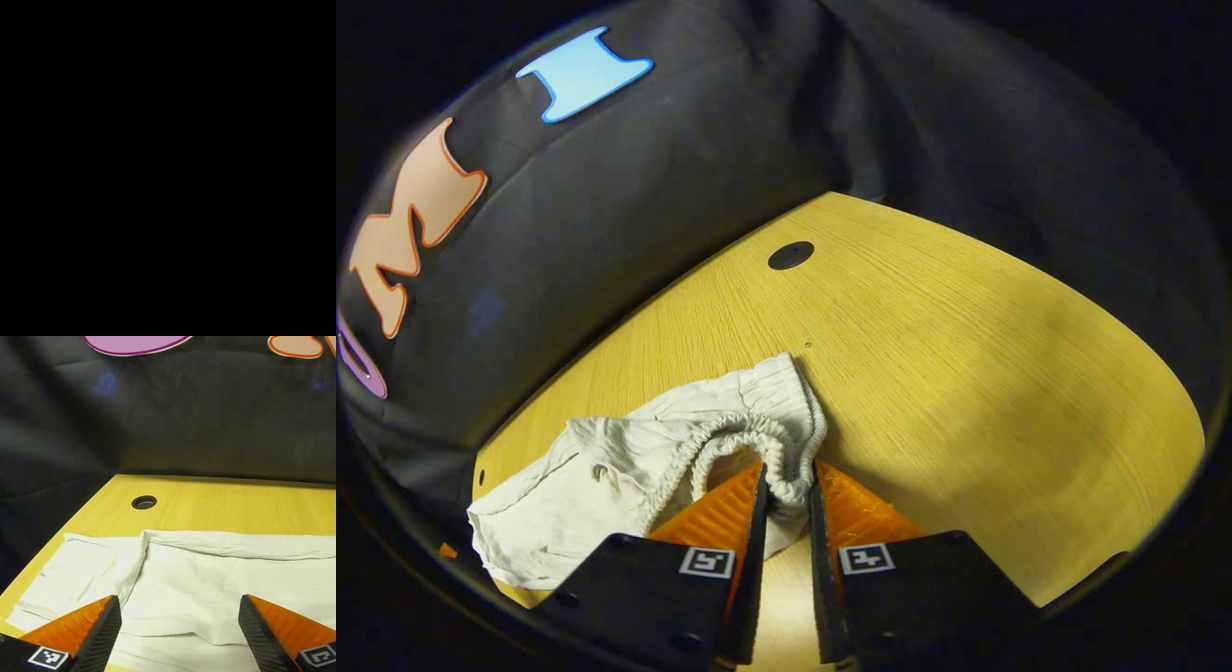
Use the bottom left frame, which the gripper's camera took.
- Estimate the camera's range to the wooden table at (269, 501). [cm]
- About 47.4 cm.
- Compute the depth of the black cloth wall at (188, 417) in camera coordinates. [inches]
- About 18.1 in.
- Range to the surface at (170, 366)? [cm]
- About 38.3 cm.
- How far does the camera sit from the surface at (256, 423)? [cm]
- About 42.7 cm.
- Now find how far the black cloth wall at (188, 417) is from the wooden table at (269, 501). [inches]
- About 10.6 in.
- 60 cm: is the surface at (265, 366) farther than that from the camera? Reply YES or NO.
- NO.
